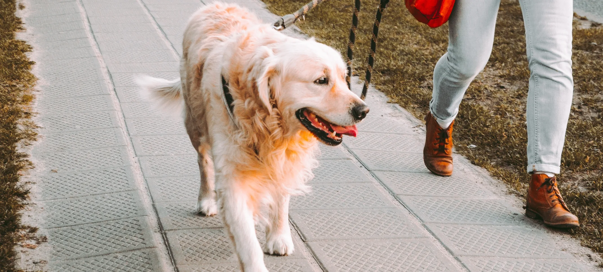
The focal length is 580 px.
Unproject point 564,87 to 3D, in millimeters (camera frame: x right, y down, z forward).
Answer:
(1484, -271, 3260)

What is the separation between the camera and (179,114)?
12.9 ft

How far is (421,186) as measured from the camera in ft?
12.6

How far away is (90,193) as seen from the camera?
3.44m

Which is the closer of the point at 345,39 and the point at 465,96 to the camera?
the point at 465,96

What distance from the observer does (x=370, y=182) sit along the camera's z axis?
3816mm

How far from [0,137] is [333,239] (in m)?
2.41

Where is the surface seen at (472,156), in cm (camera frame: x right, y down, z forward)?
(128, 15, 434)

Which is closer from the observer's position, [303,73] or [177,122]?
[303,73]

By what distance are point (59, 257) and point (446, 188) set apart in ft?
7.80

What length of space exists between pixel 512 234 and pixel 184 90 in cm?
204

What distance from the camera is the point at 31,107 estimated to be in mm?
4578

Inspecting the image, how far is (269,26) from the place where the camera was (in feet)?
9.64

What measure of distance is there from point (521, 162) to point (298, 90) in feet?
7.82

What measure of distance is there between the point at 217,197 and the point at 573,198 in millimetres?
2324

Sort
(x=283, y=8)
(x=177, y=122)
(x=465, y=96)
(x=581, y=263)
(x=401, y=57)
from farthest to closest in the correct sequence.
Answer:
(x=283, y=8) → (x=401, y=57) → (x=465, y=96) → (x=177, y=122) → (x=581, y=263)

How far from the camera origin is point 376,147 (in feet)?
14.4

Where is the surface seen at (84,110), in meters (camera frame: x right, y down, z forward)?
(-1.74, -0.21, 4.62)

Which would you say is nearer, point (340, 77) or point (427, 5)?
point (340, 77)

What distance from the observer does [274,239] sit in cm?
297

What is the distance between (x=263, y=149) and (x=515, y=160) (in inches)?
92.7

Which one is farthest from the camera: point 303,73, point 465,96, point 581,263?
point 465,96

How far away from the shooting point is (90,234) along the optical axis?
3.02 m
